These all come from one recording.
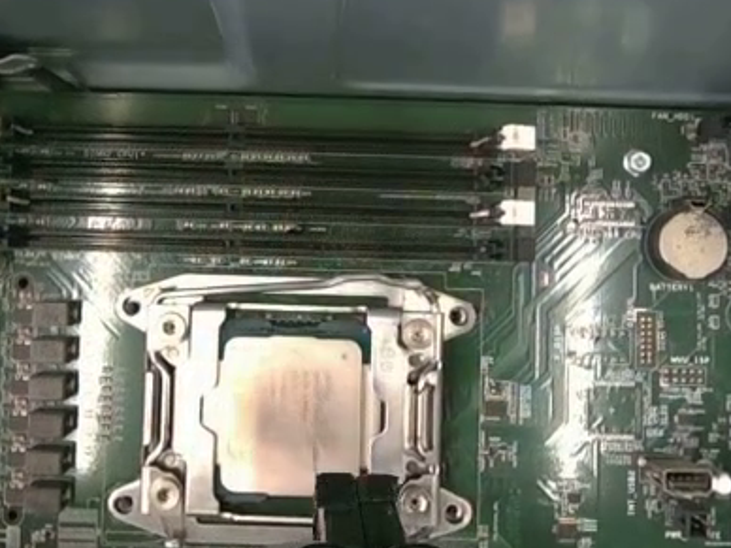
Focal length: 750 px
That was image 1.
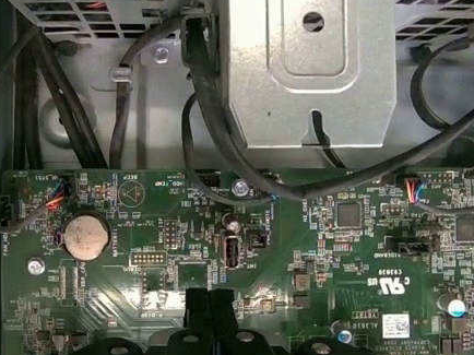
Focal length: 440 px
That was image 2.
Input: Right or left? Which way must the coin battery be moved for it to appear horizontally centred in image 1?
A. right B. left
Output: B
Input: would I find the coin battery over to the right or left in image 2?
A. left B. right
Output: A
